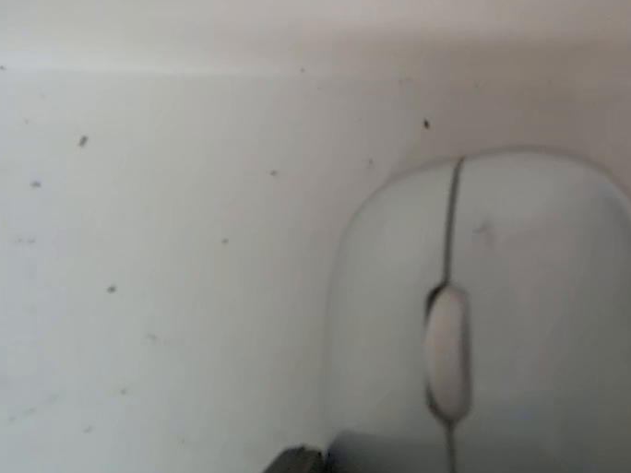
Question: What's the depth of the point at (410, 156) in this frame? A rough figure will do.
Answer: 11 cm.

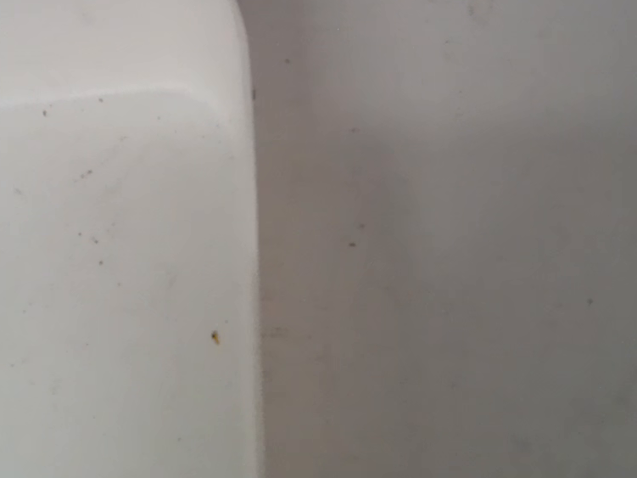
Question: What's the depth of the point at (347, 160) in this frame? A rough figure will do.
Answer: 13 cm.

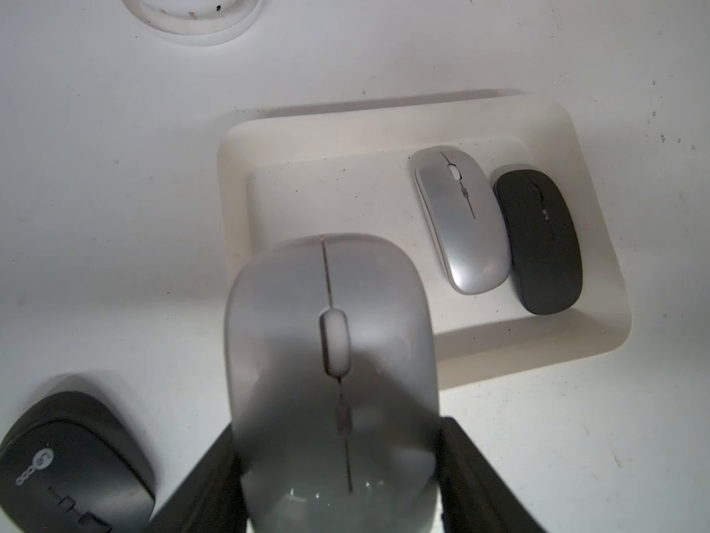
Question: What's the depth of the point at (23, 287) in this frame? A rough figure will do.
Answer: 20 cm.

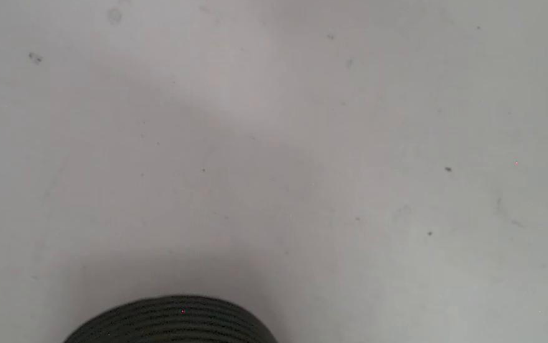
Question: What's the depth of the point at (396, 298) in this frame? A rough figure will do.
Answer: 11 cm.

